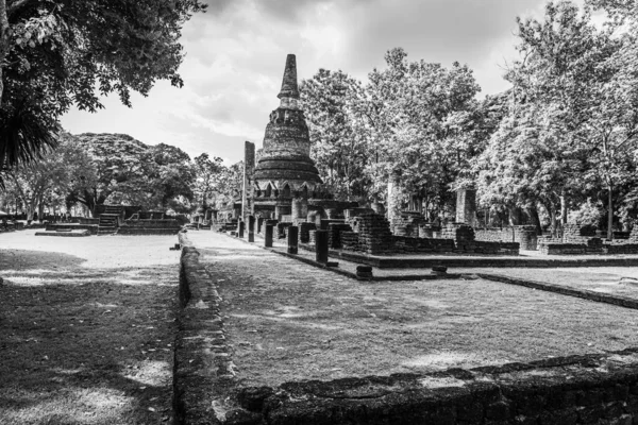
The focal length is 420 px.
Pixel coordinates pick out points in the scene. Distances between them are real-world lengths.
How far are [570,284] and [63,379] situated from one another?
775cm

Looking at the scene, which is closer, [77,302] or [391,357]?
[391,357]

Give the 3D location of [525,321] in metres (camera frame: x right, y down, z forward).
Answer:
(2.21, 1.16, 4.50)

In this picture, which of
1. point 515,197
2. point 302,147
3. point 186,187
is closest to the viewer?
point 515,197

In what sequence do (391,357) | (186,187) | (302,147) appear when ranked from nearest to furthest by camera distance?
(391,357) < (302,147) < (186,187)

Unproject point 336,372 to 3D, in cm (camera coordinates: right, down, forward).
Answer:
(12, 108, 285)

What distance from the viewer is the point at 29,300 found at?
5.61 meters

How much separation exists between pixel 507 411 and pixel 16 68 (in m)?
8.80

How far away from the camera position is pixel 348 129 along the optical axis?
35.5 m

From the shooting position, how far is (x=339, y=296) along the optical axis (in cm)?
568

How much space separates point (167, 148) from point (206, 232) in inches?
891

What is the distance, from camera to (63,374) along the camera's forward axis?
3117 millimetres

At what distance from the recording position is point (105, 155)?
44.4m

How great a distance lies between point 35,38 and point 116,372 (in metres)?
5.33

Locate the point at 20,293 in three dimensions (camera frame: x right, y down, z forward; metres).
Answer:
(-4.26, 1.16, 6.02)

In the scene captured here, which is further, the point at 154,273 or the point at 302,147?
the point at 302,147

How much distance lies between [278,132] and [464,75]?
14947mm

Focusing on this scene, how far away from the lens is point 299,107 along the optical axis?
35719 mm

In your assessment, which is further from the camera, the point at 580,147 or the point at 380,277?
the point at 580,147

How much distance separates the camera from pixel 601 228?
23781 millimetres

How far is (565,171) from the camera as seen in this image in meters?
18.6

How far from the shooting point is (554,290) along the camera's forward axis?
21.4 feet

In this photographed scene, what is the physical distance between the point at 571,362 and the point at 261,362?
6.48ft
